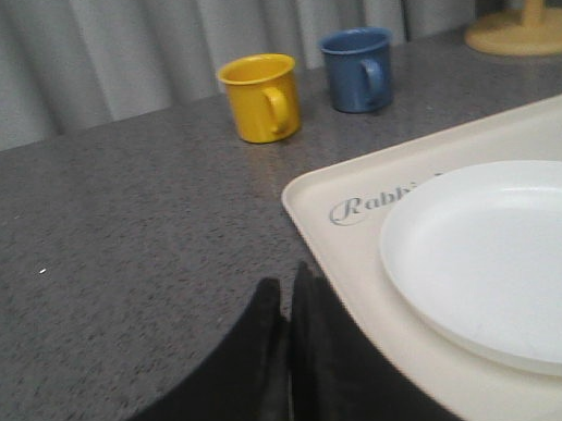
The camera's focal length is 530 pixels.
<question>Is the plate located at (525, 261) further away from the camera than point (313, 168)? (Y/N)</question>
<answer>N</answer>
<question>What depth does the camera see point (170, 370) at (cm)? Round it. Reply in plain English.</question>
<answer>Looking through the camera, point (170, 370) is about 31 cm away.</answer>
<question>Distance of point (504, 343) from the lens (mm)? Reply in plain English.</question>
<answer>The estimated depth of point (504, 343) from the camera is 276 mm.</answer>
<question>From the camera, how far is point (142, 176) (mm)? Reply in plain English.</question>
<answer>Point (142, 176) is at a depth of 520 mm.</answer>
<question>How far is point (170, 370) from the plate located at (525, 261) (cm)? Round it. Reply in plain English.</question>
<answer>The distance of point (170, 370) from the plate located at (525, 261) is about 22 cm.</answer>
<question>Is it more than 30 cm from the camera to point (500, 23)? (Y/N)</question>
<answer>Y</answer>
